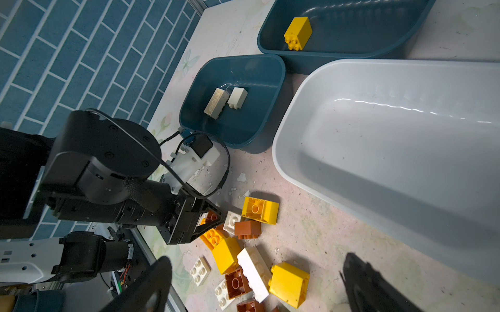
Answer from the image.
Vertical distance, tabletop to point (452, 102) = 2 cm.
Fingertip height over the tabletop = 18 cm.
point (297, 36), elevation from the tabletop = 4 cm.
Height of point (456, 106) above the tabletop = 2 cm.
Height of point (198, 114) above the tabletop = 3 cm.
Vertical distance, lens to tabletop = 27 cm.
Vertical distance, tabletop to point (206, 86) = 4 cm.
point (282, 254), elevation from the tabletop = 0 cm.
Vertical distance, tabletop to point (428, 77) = 5 cm.
